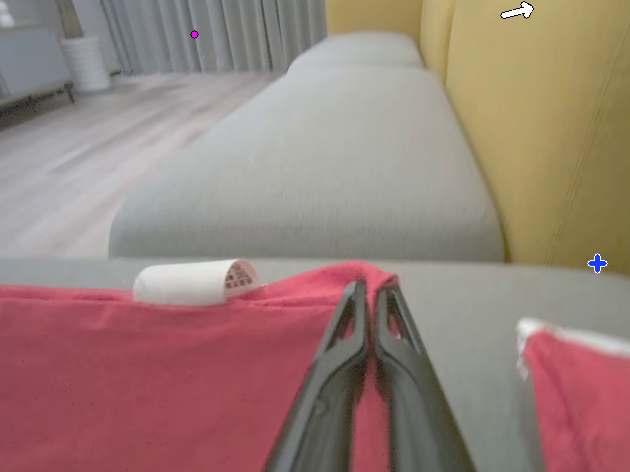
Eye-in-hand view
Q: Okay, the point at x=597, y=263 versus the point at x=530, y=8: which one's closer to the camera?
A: point at x=597, y=263
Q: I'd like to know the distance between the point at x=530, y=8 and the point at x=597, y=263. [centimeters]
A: 35.2
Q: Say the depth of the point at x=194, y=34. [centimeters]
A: 345.1
